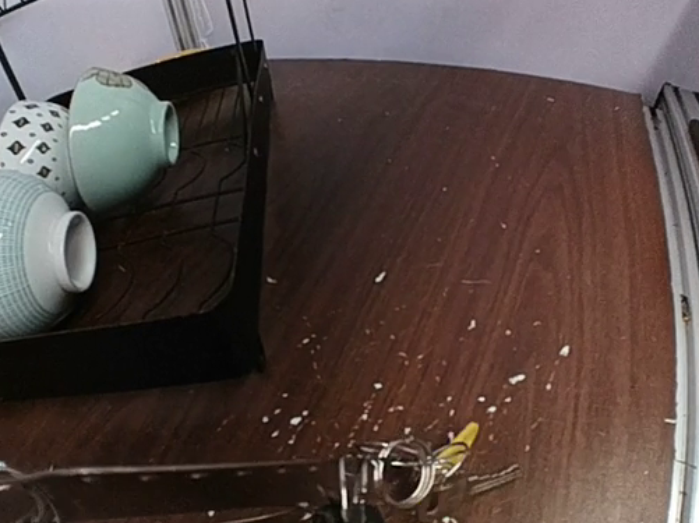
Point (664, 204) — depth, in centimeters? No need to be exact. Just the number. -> 31
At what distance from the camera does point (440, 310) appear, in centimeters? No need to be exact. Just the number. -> 26
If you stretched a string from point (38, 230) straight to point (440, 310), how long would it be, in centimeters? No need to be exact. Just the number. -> 23
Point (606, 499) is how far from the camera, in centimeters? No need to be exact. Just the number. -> 17
